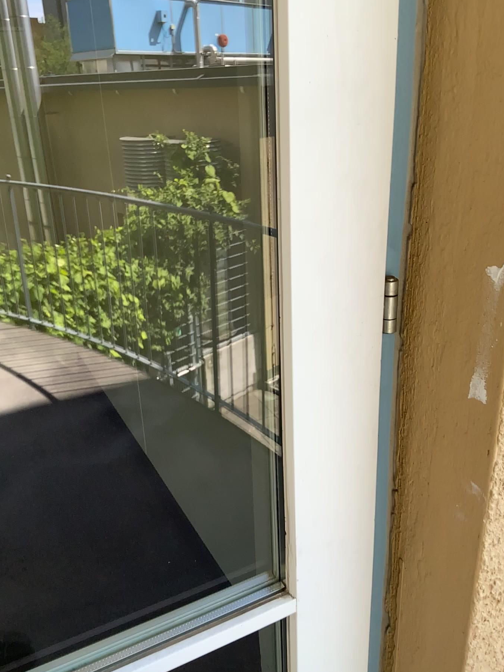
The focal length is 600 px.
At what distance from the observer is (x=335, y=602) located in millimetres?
839

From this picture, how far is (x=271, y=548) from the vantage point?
130cm

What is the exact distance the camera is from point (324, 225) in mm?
626

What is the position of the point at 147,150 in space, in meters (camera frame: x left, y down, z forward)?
(0.33, -0.59, 1.88)

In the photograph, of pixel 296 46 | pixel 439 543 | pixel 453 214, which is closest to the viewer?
pixel 296 46

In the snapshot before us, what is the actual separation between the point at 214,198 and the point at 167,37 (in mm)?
430

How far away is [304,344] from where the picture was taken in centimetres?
67

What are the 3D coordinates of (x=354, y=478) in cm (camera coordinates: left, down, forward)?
(-13, 18, 77)

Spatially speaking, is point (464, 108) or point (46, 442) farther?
point (46, 442)

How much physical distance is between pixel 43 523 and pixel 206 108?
5.62ft

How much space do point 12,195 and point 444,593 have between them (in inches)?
127

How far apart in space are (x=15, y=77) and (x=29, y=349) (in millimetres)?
1539

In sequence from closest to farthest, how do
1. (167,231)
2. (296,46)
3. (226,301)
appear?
(296,46) < (226,301) < (167,231)

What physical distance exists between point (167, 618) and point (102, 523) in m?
1.67

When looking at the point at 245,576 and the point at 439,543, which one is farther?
the point at 245,576

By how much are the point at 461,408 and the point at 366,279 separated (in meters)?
0.18

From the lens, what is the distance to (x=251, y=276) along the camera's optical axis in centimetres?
117

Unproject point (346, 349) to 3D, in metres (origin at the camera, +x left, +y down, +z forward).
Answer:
(-0.11, 0.02, 0.69)

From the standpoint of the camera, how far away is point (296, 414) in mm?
692

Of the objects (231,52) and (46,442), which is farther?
(46,442)

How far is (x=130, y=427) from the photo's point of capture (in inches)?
106

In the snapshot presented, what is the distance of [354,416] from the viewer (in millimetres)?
737

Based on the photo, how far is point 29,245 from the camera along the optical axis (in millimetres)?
3347
